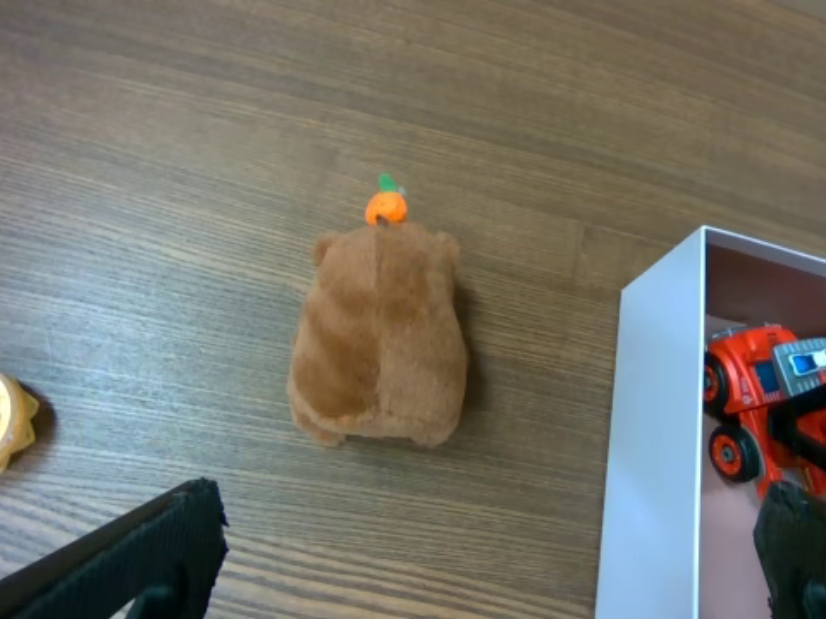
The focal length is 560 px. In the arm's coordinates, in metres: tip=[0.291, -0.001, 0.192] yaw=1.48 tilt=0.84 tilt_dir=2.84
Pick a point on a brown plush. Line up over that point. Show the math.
Brown plush: at (379, 349)
Where the gripper would land: (398, 516)
Offset right in the picture ≈ -0.018 m
Offset up in the picture ≈ 0.062 m
Picture right, in the arm's axes = (cos(yaw), sin(yaw)) = (cos(1.48), sin(1.48)) = (0.091, 0.996)
Picture up, in the arm's axes = (-sin(yaw), cos(yaw)) = (-0.996, 0.091)
Move = offset right · picture right + offset up · picture up = -0.018 · (0.091, 0.996) + 0.062 · (-0.996, 0.091) = (-0.063, -0.012) m
Target = tip + move = (0.291, -0.001) + (-0.063, -0.012) = (0.228, -0.013) m
Distance to move = √((-0.063)² + (-0.012)²) = 0.064 m
Lined up already (within 0.02 m)? 0.064 ≥ 0.02, so no
